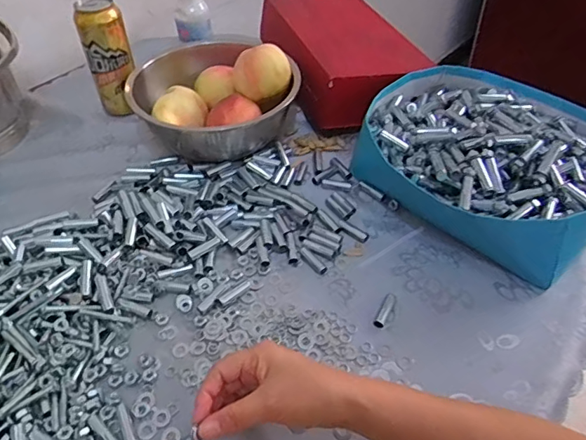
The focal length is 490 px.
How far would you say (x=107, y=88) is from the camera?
743 millimetres

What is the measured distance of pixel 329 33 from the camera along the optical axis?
29.98 inches

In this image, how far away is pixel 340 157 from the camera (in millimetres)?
698

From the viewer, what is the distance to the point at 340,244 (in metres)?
0.580

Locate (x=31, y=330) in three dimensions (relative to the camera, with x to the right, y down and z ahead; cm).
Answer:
(-25.7, 10.9, 48.3)

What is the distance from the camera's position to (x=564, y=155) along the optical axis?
0.583 metres

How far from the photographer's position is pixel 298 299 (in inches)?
21.03

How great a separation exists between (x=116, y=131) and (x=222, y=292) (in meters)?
0.359

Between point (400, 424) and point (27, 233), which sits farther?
point (27, 233)

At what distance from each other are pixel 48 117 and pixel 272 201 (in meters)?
0.423

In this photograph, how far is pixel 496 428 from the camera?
0.373 m

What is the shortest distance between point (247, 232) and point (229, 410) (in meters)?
0.253

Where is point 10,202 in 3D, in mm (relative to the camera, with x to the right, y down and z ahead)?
(-369, -23, 641)

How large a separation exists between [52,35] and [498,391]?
87.1 centimetres

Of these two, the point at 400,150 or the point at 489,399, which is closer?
the point at 489,399

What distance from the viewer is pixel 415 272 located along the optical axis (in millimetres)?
559

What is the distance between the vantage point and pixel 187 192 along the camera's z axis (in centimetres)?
62.1

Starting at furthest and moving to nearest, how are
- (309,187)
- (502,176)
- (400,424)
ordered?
(309,187) → (502,176) → (400,424)

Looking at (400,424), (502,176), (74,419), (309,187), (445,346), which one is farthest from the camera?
(309,187)

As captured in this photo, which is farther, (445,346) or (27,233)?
(27,233)

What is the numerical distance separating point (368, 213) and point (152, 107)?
33.0 centimetres

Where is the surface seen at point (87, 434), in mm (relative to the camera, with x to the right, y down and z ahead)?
(-179, 187, 428)

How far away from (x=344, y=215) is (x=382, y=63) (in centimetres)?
24.3
